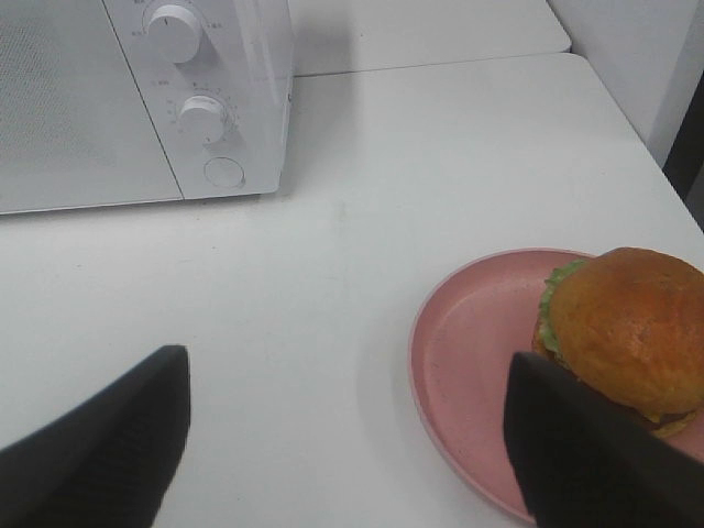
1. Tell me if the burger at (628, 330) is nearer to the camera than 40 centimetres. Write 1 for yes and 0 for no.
1
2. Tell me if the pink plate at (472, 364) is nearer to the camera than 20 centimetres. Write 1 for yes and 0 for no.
0
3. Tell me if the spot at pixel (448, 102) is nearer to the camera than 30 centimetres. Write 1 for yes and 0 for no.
0
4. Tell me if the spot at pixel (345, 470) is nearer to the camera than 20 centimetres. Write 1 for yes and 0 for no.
0
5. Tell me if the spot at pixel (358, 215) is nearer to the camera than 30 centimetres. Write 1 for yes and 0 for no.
0
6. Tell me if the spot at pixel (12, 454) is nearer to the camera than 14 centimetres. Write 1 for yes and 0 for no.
1
